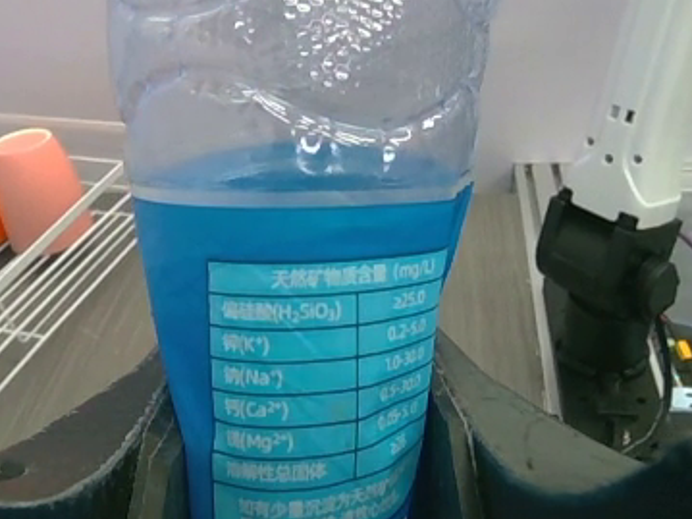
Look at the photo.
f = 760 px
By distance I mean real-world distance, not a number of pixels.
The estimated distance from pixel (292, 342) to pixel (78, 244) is 28 inches.
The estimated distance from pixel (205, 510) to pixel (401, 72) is 2 inches.
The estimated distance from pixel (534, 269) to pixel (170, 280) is 25 inches.
